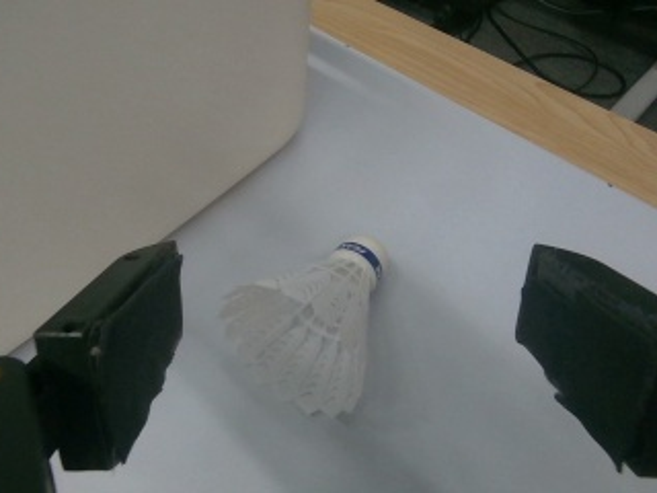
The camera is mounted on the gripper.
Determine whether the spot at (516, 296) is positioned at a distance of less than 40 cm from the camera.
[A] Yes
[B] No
[A]
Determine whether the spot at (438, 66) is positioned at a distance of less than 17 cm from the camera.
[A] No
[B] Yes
[A]
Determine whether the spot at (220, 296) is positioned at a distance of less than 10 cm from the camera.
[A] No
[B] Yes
[A]
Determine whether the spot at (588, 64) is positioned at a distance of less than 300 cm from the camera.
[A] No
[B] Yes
[B]
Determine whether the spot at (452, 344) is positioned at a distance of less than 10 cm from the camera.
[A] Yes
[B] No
[B]
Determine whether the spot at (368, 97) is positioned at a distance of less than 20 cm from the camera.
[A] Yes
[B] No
[B]
